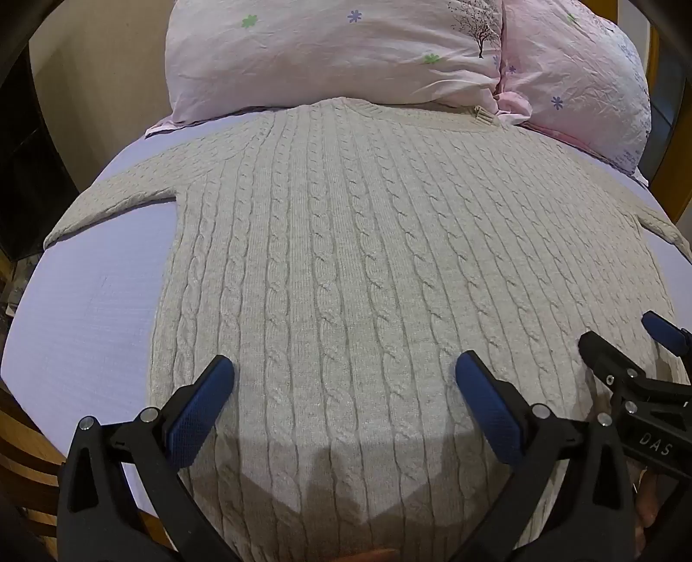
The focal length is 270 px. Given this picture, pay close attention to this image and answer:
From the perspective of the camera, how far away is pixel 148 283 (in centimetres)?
14.5

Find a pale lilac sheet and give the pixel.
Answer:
(95,303)

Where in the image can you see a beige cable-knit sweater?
[355,260]

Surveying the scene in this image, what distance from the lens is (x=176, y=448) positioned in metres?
0.056

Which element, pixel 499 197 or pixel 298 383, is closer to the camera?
pixel 298 383

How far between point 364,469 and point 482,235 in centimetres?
14.7

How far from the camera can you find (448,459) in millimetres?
86

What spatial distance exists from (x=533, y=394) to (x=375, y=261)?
0.357 feet

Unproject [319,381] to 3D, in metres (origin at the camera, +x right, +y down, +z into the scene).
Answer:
(-0.012, 0.041, 0.108)

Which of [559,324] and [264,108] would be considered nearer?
[559,324]

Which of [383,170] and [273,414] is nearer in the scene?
[273,414]

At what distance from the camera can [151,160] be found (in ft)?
0.789

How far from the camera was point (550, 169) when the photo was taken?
218 millimetres

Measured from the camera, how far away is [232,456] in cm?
8.7

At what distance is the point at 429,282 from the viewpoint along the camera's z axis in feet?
0.442

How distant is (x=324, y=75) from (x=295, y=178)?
203 millimetres

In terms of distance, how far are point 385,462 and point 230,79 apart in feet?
1.375

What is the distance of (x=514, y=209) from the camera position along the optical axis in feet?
0.562

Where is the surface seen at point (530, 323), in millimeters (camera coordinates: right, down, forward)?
(98, 22, 119)
